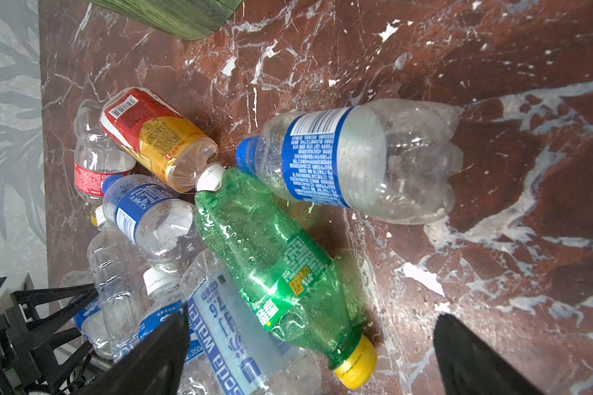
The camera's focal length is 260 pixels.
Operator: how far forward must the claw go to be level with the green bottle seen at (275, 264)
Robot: 6.4 cm
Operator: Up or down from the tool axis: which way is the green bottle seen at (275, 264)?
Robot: Down
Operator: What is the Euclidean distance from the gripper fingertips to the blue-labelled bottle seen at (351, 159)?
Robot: 7.0 cm
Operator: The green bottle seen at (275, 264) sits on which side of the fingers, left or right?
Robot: Left
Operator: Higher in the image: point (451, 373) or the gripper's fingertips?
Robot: The gripper's fingertips
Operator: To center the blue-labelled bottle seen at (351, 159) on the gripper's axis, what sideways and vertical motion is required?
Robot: Right by 2.2 cm, up by 3.7 cm
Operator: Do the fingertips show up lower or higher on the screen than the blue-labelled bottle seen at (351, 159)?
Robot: Lower
